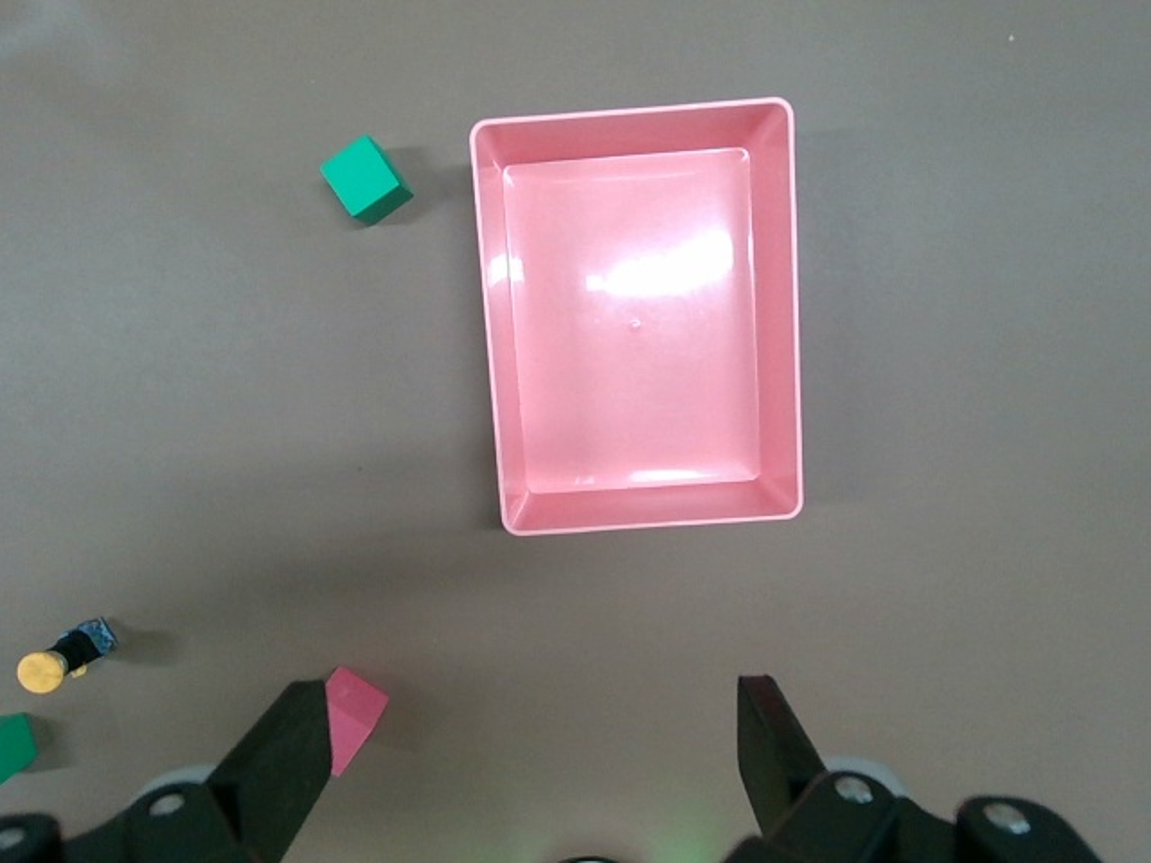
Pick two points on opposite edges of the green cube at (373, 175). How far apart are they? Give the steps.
True size ≈ 5.1 cm
Endpoints: (341, 198), (391, 164)
Size in pixels = sqrt((391 - 341)^2 + (198 - 164)^2) = 60 px
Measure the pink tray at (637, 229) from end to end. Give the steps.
True size ≈ 32.5 cm
Endpoints: (630, 111), (656, 523)
Size in pixels = sqrt((656 - 630)^2 + (523 - 111)^2) = 413 px
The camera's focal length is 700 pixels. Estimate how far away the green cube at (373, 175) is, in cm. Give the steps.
Depth = focal length * true size / size in pixels = 700 * 5.1 / 60 = 59.5 cm
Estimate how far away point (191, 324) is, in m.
0.635
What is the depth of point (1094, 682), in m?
0.668
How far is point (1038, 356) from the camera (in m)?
0.621
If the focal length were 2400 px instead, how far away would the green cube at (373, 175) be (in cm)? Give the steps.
Depth = focal length * true size / size in pixels = 2400 * 5.1 / 60 = 204.0 cm
